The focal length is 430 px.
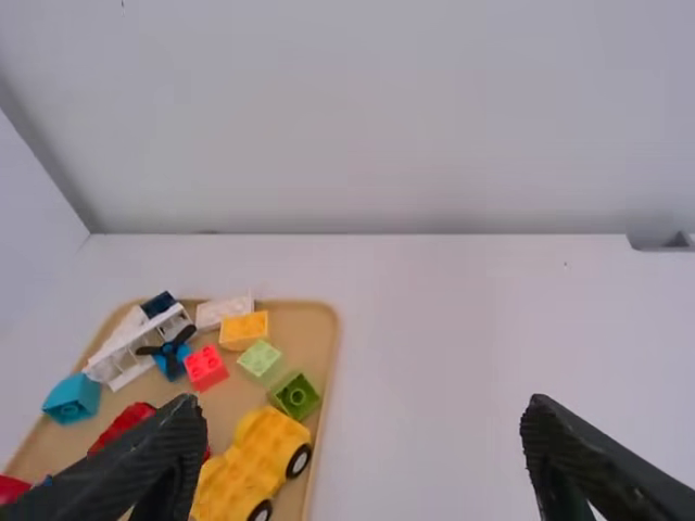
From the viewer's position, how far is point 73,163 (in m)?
0.577

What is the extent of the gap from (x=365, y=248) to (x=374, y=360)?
0.551ft

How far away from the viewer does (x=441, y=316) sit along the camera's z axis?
0.441 m

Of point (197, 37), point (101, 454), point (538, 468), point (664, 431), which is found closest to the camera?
point (101, 454)

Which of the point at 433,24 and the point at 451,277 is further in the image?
the point at 451,277

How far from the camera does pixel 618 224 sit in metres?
0.518

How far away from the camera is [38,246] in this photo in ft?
1.769

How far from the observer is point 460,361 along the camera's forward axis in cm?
39.9

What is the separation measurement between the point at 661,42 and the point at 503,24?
0.144m

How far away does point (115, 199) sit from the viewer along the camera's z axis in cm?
61.0

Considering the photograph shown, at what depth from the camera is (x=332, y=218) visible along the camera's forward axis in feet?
1.895

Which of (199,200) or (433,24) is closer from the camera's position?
(433,24)

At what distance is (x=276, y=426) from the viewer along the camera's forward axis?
0.347 metres

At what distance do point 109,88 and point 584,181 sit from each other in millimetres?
566

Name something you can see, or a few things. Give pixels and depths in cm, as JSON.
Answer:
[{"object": "yellow wheeled car block", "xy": [241, 468], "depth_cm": 32.4}, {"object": "green brick", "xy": [295, 398], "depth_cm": 37.8}]

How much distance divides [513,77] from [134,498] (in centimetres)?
46.3

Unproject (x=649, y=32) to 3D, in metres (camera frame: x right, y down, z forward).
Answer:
(0.265, -0.210, 0.380)

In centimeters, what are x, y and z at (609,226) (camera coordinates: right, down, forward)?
(31.3, -4.8, 52.1)
